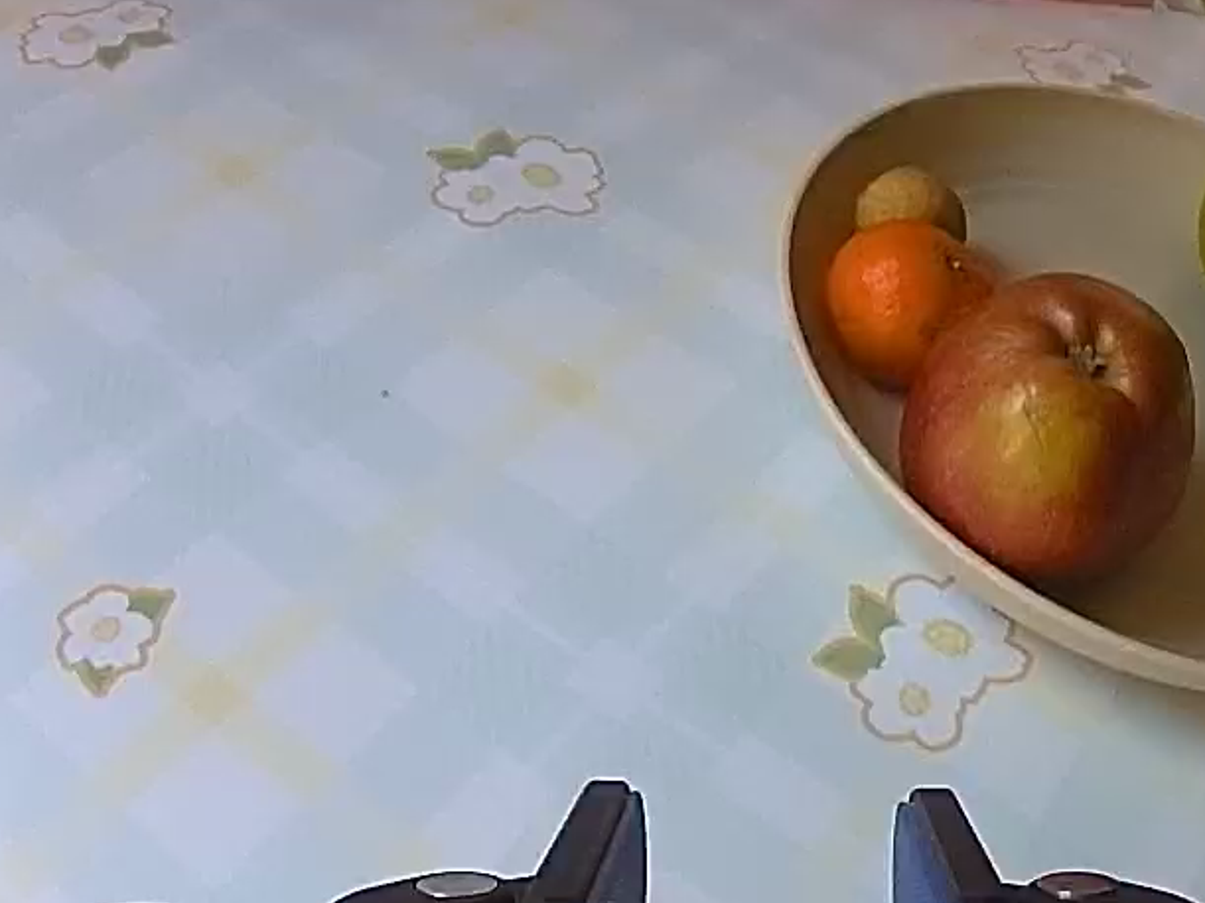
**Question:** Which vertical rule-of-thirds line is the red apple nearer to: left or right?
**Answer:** right

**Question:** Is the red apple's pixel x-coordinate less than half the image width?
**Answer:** no

